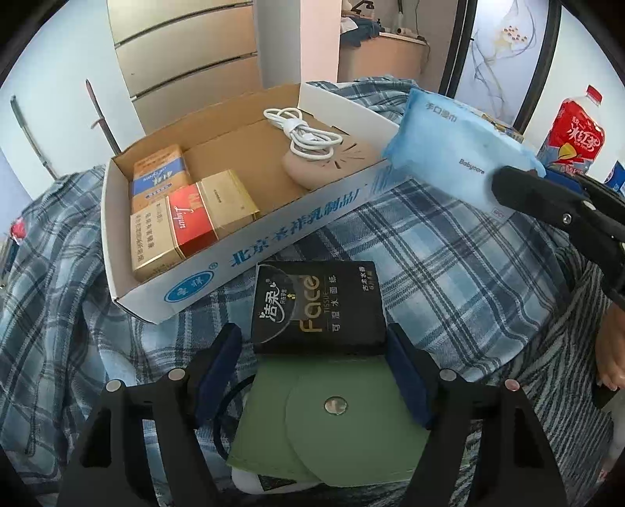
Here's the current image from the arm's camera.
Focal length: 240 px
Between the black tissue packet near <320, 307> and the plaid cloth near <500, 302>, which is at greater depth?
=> The plaid cloth
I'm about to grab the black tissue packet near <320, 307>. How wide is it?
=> 6.1 centimetres
